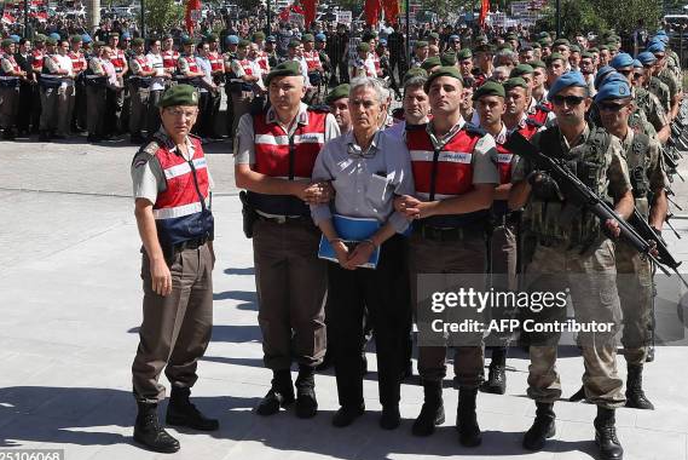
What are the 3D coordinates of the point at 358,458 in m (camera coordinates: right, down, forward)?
(0.07, 1.14, 5.67)

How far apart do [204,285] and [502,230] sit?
2.00m

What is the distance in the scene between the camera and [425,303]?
19.4 feet

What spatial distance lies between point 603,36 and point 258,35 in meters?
6.07

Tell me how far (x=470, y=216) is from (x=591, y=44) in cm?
1786

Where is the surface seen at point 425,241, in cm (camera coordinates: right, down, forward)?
(42, 6, 588)

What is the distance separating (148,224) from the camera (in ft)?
18.4

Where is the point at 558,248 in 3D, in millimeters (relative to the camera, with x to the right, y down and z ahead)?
(1068, 93, 5658)

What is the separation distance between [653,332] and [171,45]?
1235cm

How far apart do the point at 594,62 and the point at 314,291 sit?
8.40m

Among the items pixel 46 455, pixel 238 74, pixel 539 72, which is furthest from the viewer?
pixel 238 74

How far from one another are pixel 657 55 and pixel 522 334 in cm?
773

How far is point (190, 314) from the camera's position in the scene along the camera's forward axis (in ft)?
19.7

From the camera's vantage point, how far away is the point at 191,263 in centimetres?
586

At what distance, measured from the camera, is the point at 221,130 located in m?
19.1

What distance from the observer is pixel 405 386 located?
679 centimetres

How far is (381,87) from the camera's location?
5.92 m

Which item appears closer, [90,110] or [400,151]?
[400,151]

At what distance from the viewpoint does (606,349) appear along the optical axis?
565cm

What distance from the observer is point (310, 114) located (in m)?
6.18

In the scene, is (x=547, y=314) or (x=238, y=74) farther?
(x=238, y=74)

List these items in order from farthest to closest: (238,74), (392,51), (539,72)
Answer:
(392,51) → (238,74) → (539,72)

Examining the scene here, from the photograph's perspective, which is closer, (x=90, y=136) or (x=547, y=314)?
(x=547, y=314)
